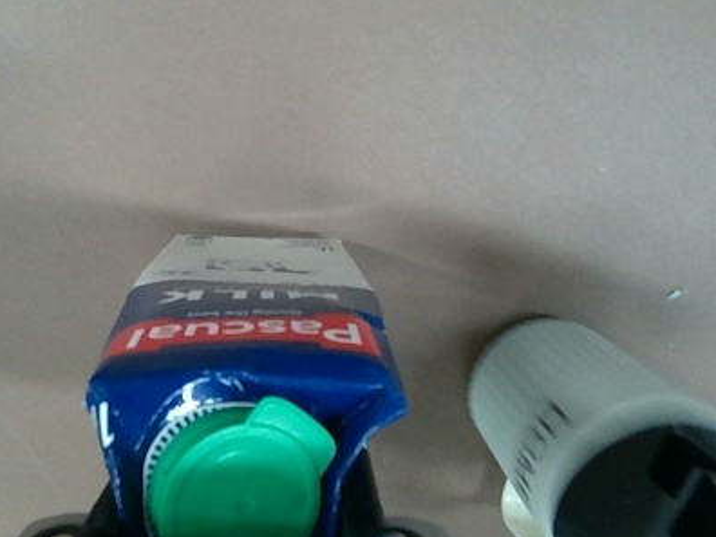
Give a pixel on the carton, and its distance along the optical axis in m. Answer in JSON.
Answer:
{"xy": [248, 348], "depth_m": 0.128}

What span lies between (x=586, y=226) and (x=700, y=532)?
158 millimetres

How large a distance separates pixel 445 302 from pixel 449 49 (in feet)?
0.38

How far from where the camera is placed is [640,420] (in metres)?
0.25

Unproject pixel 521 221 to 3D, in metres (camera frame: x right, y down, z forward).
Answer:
(0.075, -0.022, 0.335)

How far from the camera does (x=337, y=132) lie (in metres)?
0.31

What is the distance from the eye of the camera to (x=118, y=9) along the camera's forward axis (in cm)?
28.3

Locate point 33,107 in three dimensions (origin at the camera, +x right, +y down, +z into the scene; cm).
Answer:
(-13.9, -6.9, 28.6)

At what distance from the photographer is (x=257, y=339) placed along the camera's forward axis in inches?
5.19

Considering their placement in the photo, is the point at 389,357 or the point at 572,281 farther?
the point at 572,281

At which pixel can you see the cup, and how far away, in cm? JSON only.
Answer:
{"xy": [575, 423], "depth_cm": 25.3}

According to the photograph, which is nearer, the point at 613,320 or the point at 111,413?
the point at 111,413

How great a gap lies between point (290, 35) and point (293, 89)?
0.075ft

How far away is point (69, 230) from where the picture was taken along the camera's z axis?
11.84 inches

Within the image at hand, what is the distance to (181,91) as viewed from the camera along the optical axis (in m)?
0.29

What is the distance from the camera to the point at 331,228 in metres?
0.32

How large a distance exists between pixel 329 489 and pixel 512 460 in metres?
0.17

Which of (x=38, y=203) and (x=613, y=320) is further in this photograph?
(x=613, y=320)

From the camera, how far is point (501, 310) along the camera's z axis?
34.4 cm
